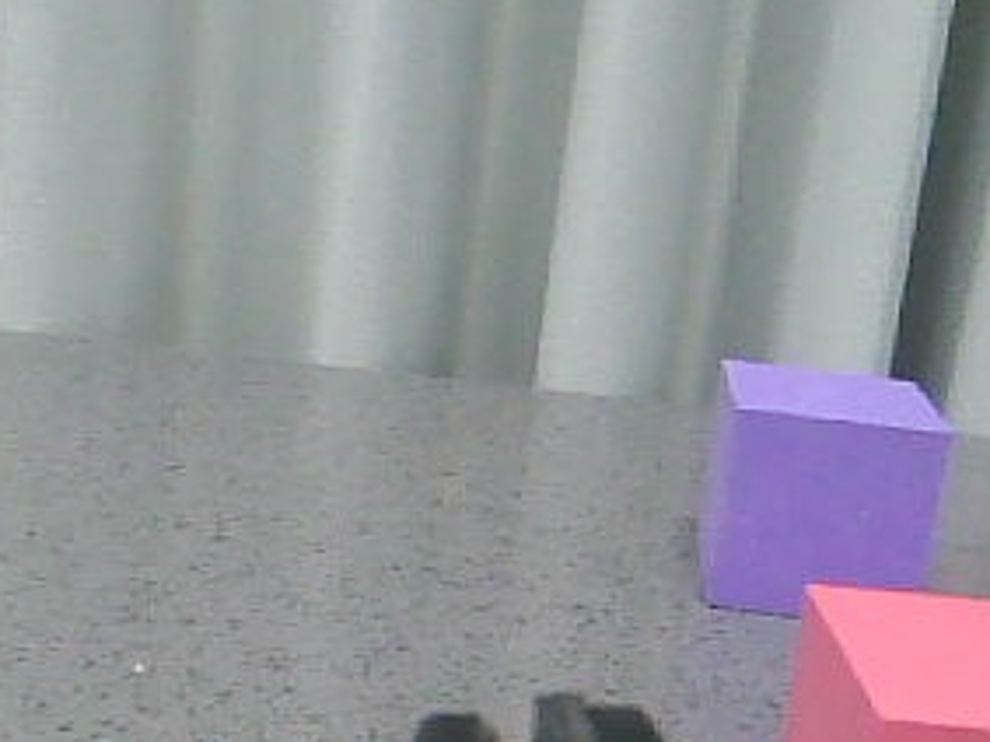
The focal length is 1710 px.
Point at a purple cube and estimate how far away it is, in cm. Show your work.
Pixel: (827, 474)
Opposite edges: (707, 478), (935, 510)
Span in pixels = √((935 − 707)² + (510 − 478)²) = 230 px
Real span ≈ 6.5 cm
Distance = focal length × real span / span in pixels = 1710 × 6.5 / 230 = 48.3 cm
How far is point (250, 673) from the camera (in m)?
0.414
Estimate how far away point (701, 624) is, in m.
0.478
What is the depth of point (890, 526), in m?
0.483
